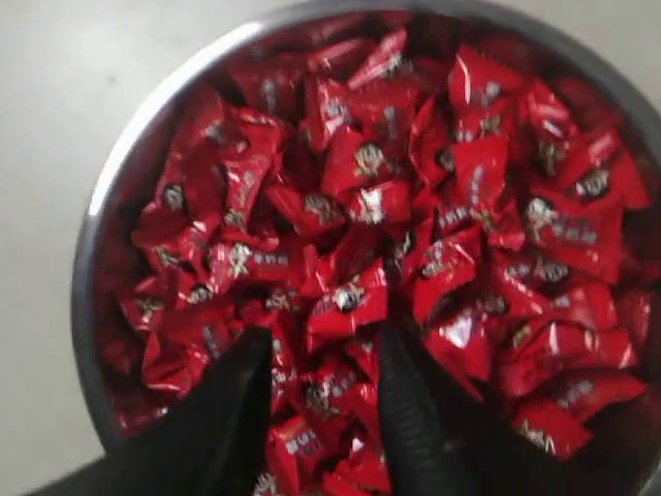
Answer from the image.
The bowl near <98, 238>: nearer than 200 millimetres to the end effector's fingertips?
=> yep
